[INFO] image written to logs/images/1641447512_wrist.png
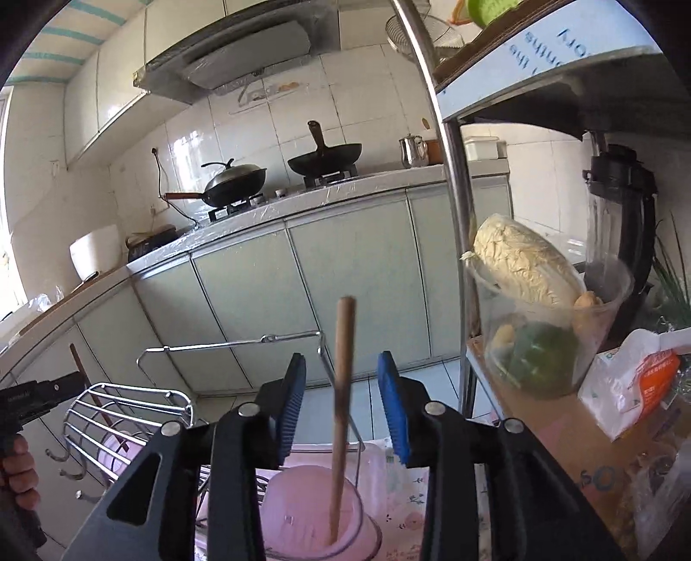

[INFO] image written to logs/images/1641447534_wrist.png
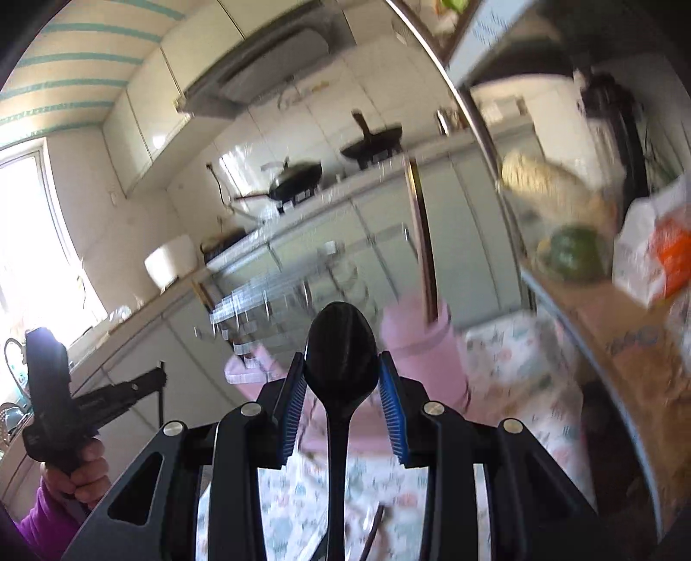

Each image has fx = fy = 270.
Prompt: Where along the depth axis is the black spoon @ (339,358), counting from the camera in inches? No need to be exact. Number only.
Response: 5

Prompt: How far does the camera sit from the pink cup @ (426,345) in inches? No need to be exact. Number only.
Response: 8

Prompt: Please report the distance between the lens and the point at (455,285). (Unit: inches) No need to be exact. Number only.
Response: 39

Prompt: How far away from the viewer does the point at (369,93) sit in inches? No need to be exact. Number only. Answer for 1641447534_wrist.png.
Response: 45

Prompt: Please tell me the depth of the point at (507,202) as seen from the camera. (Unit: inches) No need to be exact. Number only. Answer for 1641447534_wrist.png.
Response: 16

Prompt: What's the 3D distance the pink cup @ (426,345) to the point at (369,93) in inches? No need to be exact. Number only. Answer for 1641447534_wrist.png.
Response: 58

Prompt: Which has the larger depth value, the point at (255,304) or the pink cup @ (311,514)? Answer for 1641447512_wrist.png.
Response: point at (255,304)

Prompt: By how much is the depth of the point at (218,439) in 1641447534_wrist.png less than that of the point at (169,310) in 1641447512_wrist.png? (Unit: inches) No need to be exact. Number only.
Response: 35

